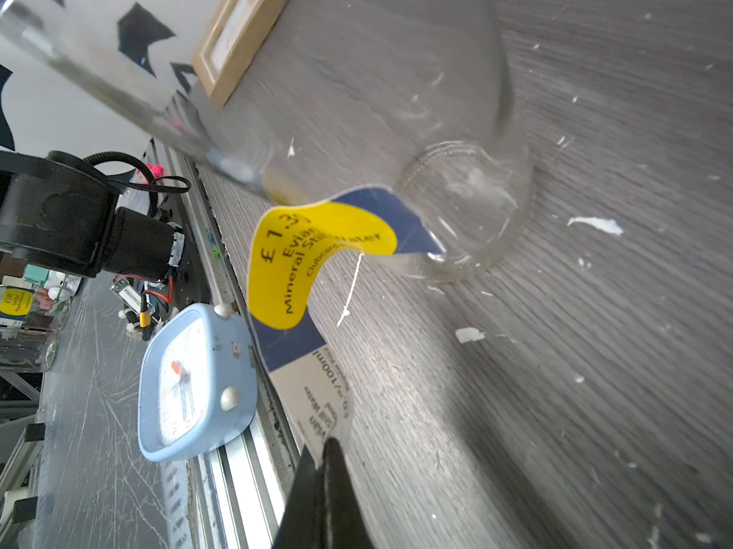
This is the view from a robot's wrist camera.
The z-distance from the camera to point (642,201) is 12.1 centimeters.
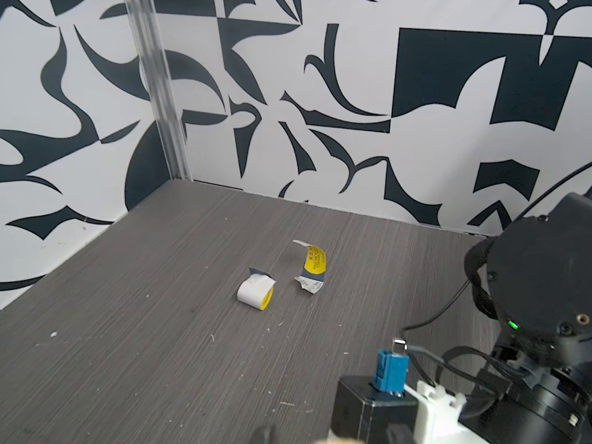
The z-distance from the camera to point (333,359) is 45.6 centimeters.
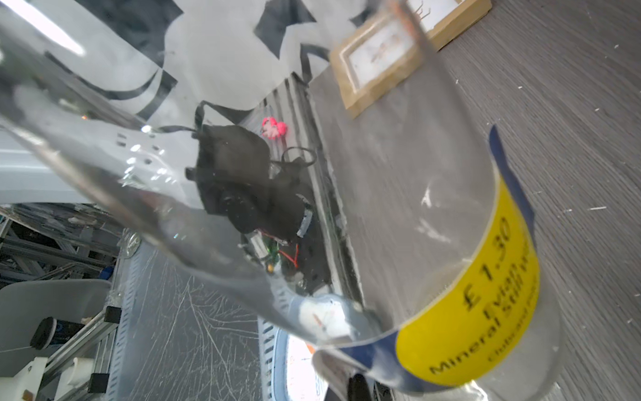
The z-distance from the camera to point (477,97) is 30.5 centimeters.
